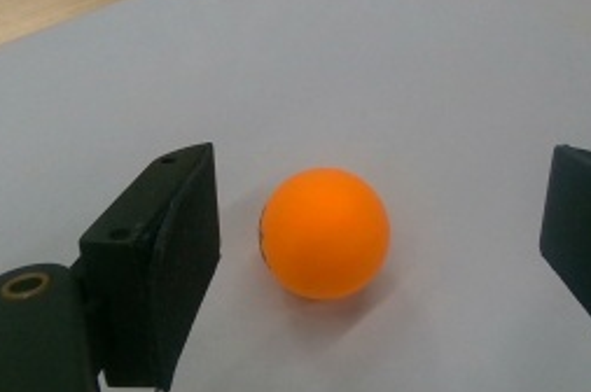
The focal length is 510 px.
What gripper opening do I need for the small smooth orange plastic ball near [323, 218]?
3.8 centimetres
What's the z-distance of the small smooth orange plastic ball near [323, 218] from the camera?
14.3 centimetres
